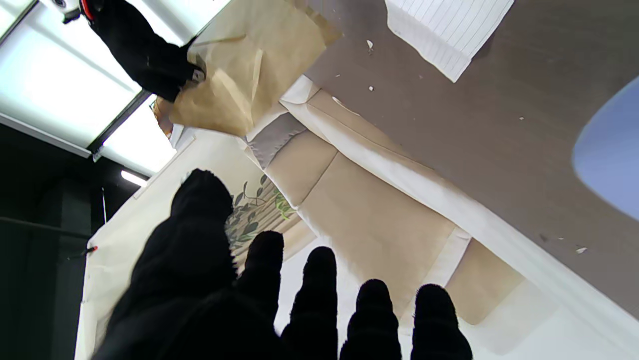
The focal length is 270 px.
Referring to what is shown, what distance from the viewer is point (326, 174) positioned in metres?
0.756

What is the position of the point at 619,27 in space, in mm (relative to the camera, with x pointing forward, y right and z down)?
(155, 183, -92)

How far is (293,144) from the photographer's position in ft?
2.945

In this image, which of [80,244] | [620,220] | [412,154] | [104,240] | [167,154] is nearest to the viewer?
[620,220]

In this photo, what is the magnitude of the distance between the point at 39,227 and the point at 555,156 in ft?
9.851

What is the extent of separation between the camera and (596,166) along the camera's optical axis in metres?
0.146

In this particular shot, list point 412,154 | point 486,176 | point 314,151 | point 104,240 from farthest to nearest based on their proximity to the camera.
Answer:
point 104,240 → point 314,151 → point 412,154 → point 486,176

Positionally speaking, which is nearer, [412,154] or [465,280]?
[465,280]

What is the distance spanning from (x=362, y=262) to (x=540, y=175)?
1.120 feet

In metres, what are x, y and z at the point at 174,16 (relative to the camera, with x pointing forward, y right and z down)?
(2.379, -1.181, -1.478)

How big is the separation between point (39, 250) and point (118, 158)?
3.744 ft

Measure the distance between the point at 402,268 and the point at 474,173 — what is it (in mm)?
213

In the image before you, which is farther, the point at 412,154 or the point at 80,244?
the point at 80,244

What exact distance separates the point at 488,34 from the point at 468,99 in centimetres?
10.1

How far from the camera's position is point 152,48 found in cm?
31.5

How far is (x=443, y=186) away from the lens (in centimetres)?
55.4

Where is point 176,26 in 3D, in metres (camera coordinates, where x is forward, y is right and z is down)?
(2.441, -1.193, -1.426)

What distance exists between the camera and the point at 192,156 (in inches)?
46.87

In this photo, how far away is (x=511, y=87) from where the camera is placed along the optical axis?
25.8cm

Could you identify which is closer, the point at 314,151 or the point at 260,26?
the point at 260,26

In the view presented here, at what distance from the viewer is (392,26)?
1.096ft

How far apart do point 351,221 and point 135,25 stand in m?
0.512

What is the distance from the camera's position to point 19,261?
191.3 cm
